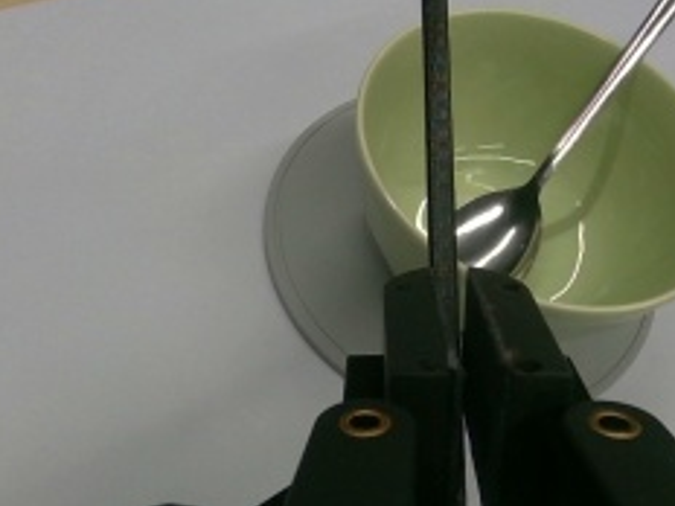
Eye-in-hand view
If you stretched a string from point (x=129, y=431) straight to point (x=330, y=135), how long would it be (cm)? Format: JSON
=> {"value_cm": 14.2}
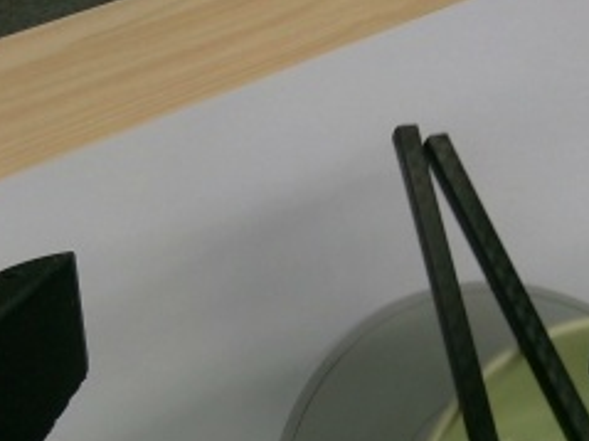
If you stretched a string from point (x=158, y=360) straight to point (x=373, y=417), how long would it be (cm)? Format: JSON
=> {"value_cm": 7.6}
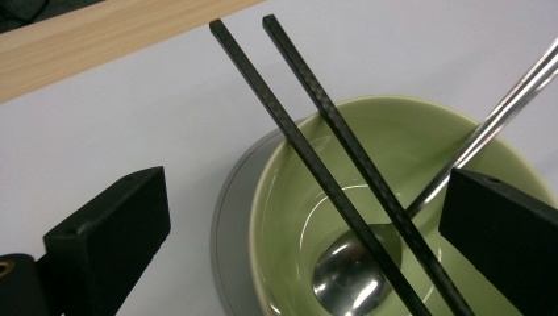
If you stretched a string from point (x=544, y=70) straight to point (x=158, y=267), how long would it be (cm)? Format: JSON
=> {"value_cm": 20.5}
